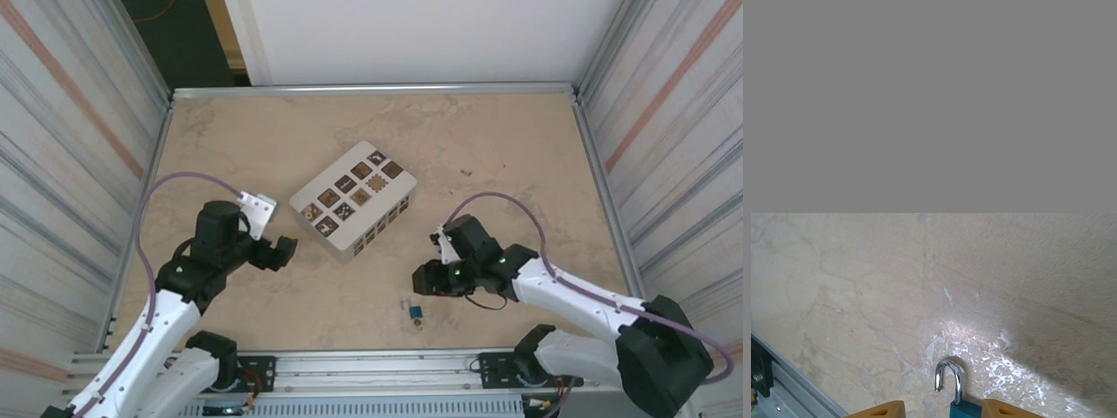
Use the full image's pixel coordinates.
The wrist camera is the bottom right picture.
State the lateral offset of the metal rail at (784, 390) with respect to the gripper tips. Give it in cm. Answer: The arm's lateral step to align the jaws with the metal rail at (784, 390) is 20.9 centimeters left.
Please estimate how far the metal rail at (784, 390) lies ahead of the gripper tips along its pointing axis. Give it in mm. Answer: To be level with the metal rail at (784, 390), the gripper must still advance 169 millimeters.
